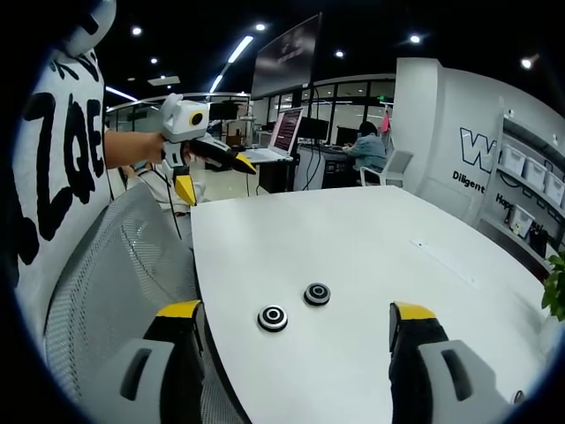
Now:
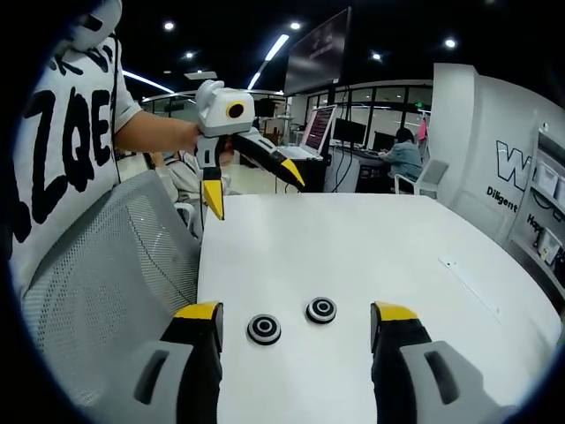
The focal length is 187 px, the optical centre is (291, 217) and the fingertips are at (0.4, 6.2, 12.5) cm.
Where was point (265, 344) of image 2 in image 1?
[275, 330]
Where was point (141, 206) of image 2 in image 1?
[137, 221]
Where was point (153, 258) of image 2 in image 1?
[150, 273]
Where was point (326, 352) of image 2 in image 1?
[329, 329]
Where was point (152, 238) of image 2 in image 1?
[149, 252]
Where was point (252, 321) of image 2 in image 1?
[261, 312]
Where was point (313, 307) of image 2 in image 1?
[310, 292]
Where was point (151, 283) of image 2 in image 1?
[149, 296]
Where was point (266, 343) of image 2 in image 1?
[276, 329]
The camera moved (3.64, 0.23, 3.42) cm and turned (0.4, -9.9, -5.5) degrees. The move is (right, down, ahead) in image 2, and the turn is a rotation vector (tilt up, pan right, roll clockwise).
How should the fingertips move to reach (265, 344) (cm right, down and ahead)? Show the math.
Match in image 1: (275, 330)
Lens distortion: significant, but it mostly cancels in the depth
Corrected for the turn = (275, 330) rotated by (-0.4, 9.9, 5.5) degrees = (297, 331)
Disparity in x = 297 - 265 = 32 px
Pixels from centre = 297 - 291 = 6 px
Depth = (focal length * move right - pixels from centre * move ahead) / disparity = (187 * 3.64 - 6 * 3.42) / 32 = (680.68 - 20.52) / 32 = 660.16 / 32 = 20.6 cm
Right of the camera: about -3.4 cm
Down from the camera: about 16.8 cm
From the fingertips = (right, down, depth) - fingertips = (-3.4, 16.8, 20.6) - (0.4, 6.2, 12.5) = (-3.8, 10.6, 8.1) cm
Would closing now pinch that exact spot? no
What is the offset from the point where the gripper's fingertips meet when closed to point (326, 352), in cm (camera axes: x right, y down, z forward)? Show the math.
Match in image 1: (329, 329)
Lens distortion: too large to triangulate
Estimated depth: about 19.8 cm
Right of the camera: about 4.6 cm
Down from the camera: about 17.8 cm
From the fingertips = (right, down, depth) - fingertips = (4.6, 17.8, 19.8) - (0.4, 6.2, 12.5) = (4.2, 11.6, 7.3) cm
Would closing now pinch that exact spot? no
